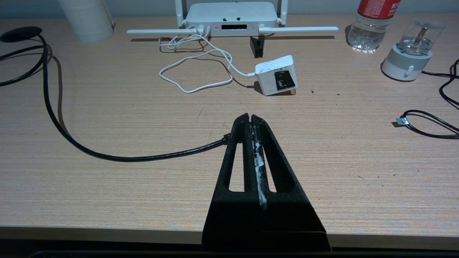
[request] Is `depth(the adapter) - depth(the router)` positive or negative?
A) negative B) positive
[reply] A)
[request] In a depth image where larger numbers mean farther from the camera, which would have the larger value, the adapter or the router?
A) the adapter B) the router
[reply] B)
